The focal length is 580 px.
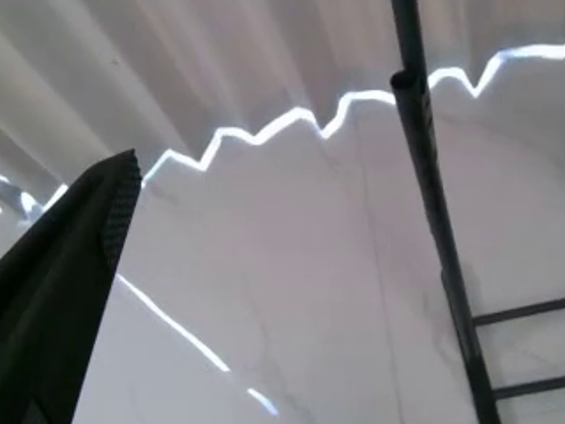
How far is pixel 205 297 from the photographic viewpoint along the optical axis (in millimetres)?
1383

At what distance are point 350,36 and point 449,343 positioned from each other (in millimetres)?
757

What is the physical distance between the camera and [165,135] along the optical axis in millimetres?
1561

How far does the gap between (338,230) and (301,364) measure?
0.32m

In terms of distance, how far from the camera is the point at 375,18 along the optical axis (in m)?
1.34

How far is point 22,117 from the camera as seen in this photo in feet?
4.78

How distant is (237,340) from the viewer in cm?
130.6

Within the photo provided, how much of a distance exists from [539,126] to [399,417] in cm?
75.1

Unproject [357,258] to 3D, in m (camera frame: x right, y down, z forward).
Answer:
(0.171, 0.105, 1.306)

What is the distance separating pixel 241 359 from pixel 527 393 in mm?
585

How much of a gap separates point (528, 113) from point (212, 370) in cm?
95.6

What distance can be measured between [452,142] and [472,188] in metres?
0.14

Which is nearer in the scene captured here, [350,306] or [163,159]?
[350,306]

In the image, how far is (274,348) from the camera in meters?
1.26

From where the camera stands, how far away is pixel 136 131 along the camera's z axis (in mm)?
1555

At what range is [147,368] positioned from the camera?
1.34m

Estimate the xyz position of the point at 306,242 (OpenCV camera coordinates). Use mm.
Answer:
(58, 72, 1369)

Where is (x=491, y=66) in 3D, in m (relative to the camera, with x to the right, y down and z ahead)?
(0.545, -0.379, 1.455)

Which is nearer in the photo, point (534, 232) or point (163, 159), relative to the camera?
point (534, 232)

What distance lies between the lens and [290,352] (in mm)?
1251
